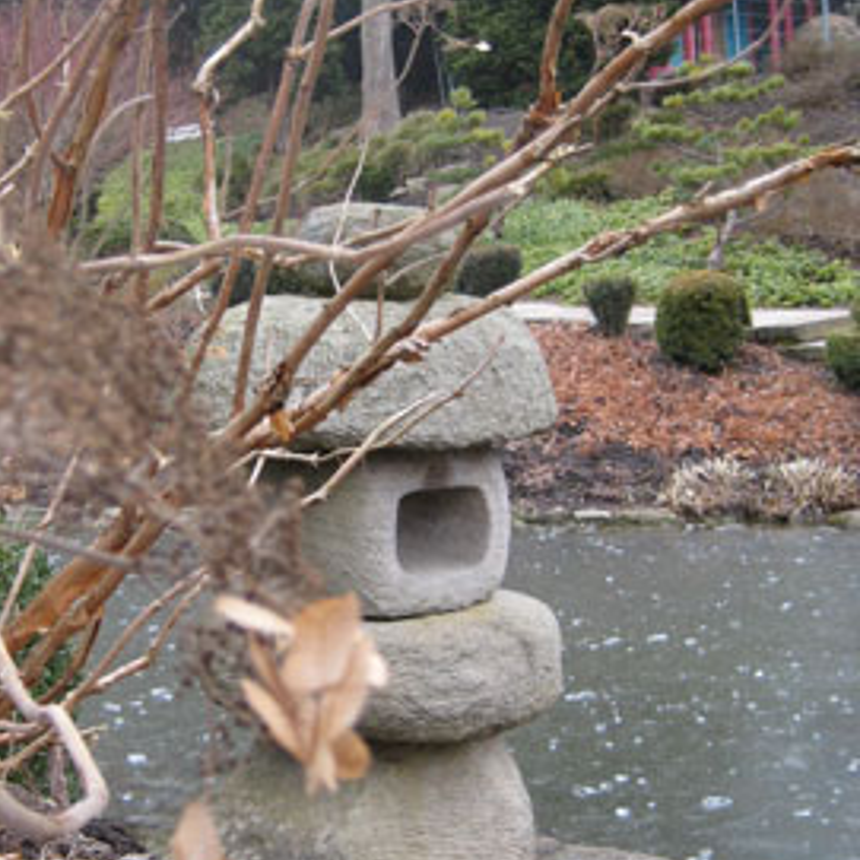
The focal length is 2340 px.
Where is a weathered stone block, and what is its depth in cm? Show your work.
Location: (423, 388)
Endpoints: (207, 357), (553, 398)
Size in the image = sqrt((553 - 207)^2 + (398 - 357)^2) = 348 px
True size ≈ 49.3 cm
Depth = focal length * true size / size in the image = 2340 * 49.3 / 348 = 331.5 cm
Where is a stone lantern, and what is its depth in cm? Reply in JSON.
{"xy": [426, 639], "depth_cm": 333.6}
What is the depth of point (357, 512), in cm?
338.2
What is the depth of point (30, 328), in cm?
110.6
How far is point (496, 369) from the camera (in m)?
3.367
